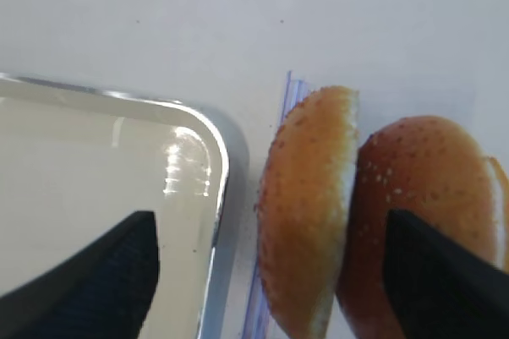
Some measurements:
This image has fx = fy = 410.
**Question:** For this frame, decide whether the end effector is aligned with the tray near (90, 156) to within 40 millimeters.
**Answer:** no

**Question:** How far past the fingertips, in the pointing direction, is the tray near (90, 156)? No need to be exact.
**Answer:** 9 centimeters

